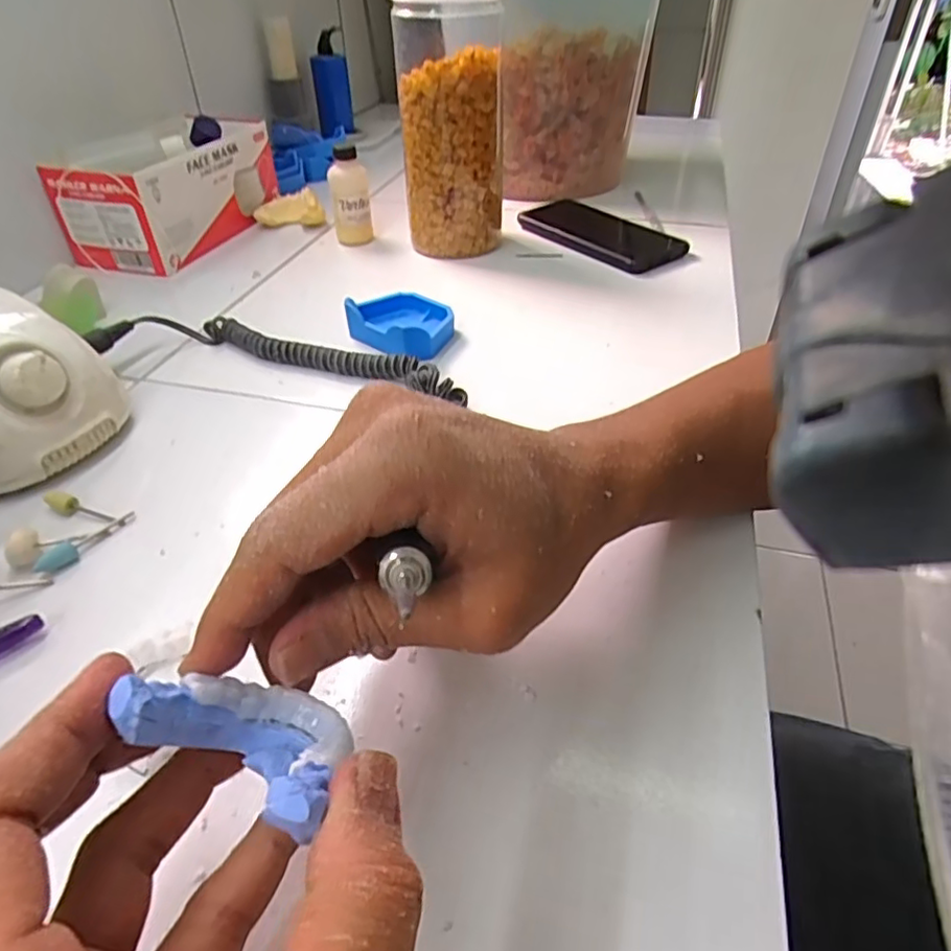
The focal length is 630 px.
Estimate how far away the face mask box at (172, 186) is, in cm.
62.0
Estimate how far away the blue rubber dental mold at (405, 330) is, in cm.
47.2
